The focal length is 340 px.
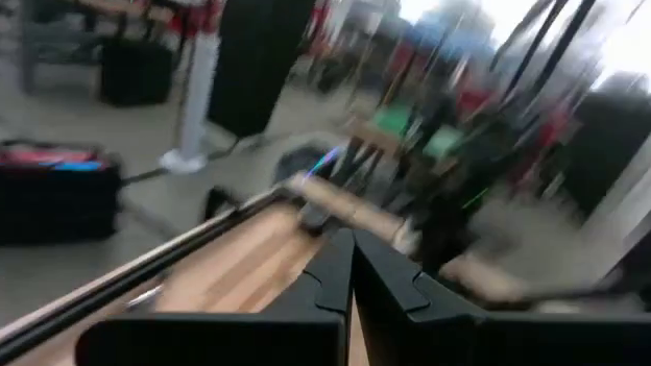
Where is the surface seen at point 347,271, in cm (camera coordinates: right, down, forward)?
(0.5, 1.9, 7.4)

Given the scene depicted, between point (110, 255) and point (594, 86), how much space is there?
15.621 ft

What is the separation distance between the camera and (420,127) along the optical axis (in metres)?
1.75

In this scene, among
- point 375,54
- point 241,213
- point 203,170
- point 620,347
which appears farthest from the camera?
point 375,54

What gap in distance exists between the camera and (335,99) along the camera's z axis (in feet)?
17.73

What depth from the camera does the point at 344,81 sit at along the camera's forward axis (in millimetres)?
5229

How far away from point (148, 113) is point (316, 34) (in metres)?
2.94

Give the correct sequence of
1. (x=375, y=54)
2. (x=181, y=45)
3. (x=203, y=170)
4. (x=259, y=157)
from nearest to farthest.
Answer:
(x=203, y=170) → (x=259, y=157) → (x=181, y=45) → (x=375, y=54)

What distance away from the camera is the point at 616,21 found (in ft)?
11.60

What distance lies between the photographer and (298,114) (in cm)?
472.5

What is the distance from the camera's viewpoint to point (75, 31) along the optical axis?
120.29 inches

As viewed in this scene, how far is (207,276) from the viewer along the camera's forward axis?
1.714 feet

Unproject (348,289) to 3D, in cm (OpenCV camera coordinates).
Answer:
(0.5, 2.1, 6.7)

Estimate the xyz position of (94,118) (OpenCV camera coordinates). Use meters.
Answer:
(-1.907, -0.533, 2.762)

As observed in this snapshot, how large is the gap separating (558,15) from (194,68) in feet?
7.46

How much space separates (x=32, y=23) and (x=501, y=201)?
5182 mm

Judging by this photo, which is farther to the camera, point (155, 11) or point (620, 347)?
point (155, 11)

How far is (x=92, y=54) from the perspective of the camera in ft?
10.85

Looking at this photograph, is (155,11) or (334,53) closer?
(155,11)

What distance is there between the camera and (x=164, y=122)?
318.2 centimetres

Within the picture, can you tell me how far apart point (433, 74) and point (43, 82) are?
4081 mm

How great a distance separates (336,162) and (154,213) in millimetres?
1140

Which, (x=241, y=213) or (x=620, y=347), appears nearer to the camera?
(x=620, y=347)
